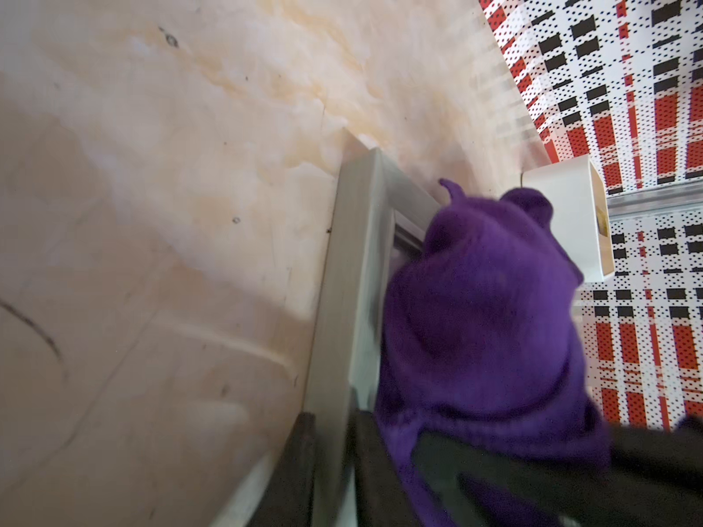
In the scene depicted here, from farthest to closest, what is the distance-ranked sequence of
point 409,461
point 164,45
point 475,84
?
point 475,84
point 409,461
point 164,45

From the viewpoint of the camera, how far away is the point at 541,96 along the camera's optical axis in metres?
0.486

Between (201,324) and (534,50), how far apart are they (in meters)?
0.535

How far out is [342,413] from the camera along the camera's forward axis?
0.092 meters

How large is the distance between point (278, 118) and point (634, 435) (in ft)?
0.492

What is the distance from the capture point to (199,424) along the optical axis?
0.078m

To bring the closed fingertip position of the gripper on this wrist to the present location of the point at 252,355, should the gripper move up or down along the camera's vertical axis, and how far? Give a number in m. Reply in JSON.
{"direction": "up", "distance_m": 0.023}

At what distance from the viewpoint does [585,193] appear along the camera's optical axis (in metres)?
0.329

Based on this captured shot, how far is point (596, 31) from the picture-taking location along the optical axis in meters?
0.395

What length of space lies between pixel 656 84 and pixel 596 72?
85 millimetres

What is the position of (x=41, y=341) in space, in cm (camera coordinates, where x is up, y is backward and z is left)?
(-1.5, -5.6, 6.4)

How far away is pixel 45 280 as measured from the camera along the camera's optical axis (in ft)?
0.186

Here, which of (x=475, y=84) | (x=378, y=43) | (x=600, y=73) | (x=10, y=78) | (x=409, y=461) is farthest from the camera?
(x=600, y=73)

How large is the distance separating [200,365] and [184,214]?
3.9 centimetres

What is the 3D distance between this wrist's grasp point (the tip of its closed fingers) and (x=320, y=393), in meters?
0.010

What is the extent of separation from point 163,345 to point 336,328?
0.054 m

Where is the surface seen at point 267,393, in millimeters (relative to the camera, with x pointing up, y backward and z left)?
(-39, -93, 27)

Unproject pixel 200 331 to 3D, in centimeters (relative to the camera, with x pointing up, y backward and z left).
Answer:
(-1.8, -8.0, 4.3)

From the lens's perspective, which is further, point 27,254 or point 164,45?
point 164,45

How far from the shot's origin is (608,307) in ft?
2.182

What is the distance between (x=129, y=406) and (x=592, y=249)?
1.306 ft

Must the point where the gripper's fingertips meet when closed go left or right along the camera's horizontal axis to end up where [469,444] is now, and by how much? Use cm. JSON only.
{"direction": "right", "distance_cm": 4.4}

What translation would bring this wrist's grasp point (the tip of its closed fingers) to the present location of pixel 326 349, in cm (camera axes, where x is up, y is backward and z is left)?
(2.1, -0.9, 0.1)

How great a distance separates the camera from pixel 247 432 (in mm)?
88

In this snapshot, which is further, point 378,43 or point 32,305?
point 378,43

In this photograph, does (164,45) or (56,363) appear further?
(164,45)

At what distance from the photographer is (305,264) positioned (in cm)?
10.9
